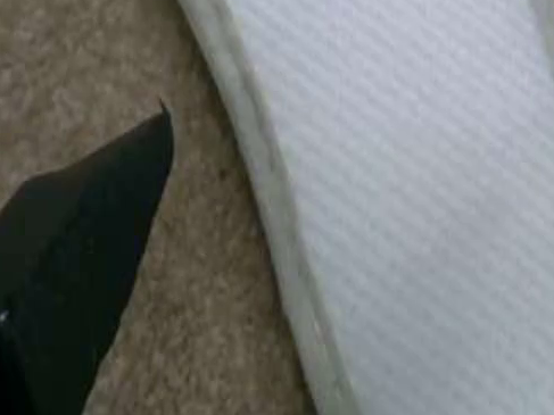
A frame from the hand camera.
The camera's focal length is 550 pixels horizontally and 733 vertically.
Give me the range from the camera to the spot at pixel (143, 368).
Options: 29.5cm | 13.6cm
13.6cm
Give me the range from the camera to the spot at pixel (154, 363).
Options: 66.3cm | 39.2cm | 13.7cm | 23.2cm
13.7cm
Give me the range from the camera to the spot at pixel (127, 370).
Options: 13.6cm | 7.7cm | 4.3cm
13.6cm
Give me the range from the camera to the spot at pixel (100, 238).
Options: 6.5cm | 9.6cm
9.6cm
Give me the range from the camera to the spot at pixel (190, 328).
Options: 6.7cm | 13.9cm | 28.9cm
13.9cm
